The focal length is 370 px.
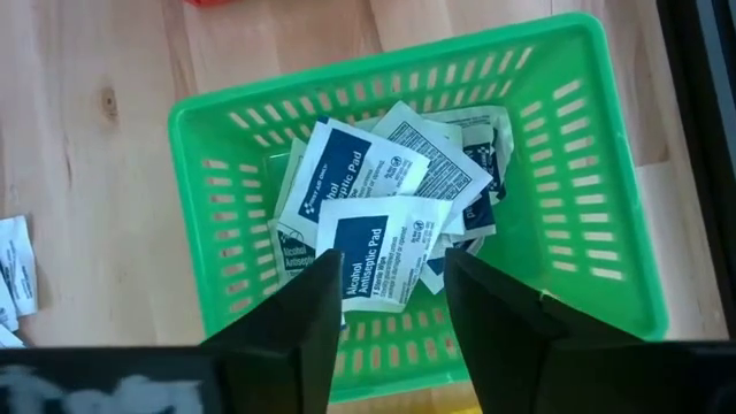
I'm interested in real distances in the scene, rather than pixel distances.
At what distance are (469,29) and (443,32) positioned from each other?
0.01m

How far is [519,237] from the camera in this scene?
0.17 meters

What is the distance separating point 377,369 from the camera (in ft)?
0.44

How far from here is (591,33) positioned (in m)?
0.12

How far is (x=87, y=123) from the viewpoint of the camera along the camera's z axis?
194 mm

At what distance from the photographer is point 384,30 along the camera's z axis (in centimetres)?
18.4

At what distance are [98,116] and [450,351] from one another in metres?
0.20

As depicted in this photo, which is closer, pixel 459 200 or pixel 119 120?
pixel 459 200

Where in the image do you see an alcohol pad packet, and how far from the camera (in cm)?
[380,248], 13.9 cm

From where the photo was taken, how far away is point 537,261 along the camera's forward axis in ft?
0.57

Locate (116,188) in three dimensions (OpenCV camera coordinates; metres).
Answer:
(-0.128, -0.009, 0.192)

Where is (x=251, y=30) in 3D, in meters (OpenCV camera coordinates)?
(-0.058, -0.089, 0.189)

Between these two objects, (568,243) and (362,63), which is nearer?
(362,63)

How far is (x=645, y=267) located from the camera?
0.12 metres

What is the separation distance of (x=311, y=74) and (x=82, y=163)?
146mm

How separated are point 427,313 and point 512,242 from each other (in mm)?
52

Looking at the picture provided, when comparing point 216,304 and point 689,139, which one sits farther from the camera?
point 689,139

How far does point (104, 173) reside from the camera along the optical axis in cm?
19.3
